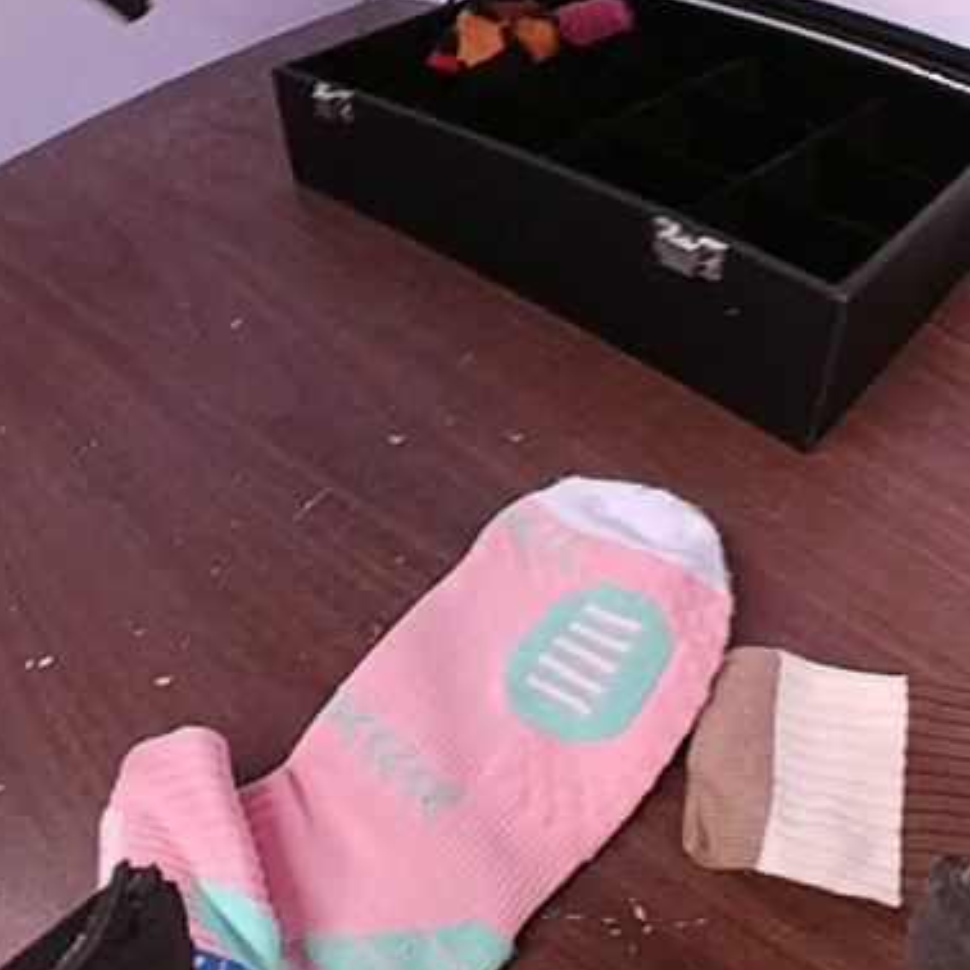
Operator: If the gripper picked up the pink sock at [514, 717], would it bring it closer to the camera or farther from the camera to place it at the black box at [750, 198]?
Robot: farther
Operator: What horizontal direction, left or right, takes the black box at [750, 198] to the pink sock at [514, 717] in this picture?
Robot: left
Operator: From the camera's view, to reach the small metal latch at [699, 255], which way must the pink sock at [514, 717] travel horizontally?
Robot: right
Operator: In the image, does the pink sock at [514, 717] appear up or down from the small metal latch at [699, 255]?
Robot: down
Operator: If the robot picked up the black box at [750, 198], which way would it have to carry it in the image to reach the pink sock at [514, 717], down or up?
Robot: down
